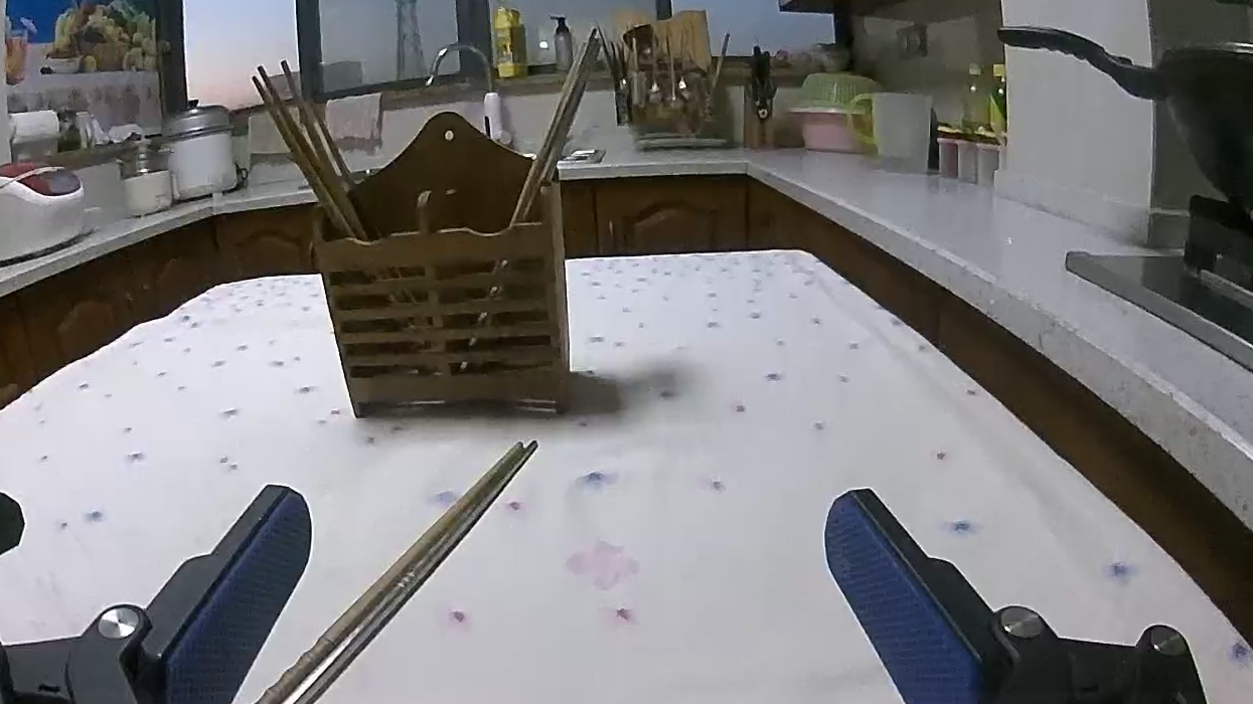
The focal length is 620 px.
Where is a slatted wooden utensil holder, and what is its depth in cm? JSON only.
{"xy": [447, 309], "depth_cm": 36.3}
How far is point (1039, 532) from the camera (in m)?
0.20
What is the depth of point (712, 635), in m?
0.20
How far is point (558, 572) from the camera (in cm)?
23.7
